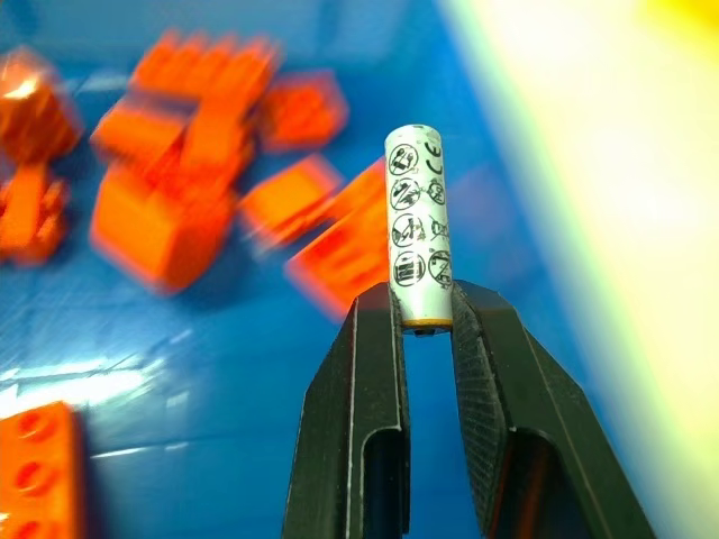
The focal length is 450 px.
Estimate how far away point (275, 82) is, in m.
0.21
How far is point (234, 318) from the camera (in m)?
0.15
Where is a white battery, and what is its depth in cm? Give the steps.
Pixel: (418, 229)
Edges: (388, 228), (447, 226)
Apparent size = √((447 − 388)² + (228 − 226)²) = 59 px
True size ≈ 1.4 cm
Distance from the camera = focal length × true size / apparent size = 450 × 1.4 / 59 = 10.7 cm
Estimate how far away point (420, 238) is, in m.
0.10
